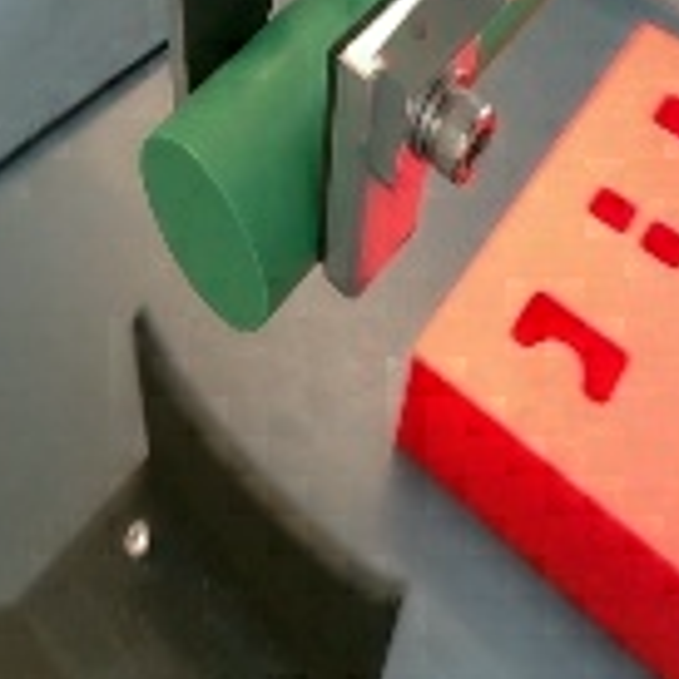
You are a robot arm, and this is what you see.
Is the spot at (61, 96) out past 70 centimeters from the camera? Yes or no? No.
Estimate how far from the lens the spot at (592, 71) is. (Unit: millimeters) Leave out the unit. 492
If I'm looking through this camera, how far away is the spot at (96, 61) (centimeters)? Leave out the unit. 43.7
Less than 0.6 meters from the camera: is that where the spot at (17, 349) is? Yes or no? Yes.
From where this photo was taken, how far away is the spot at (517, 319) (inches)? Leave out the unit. 12.8
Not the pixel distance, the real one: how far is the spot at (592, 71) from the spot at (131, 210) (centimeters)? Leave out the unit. 29.0
